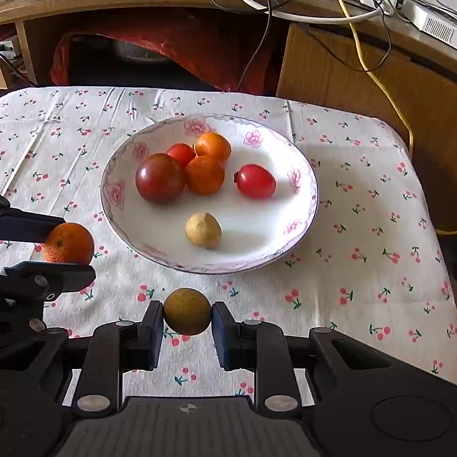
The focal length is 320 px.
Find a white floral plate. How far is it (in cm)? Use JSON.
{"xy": [258, 230], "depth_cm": 26.1}
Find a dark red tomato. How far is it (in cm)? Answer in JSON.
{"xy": [253, 179], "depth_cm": 26.6}
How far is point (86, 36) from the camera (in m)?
0.437
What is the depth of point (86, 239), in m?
0.178
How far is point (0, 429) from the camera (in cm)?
4.2
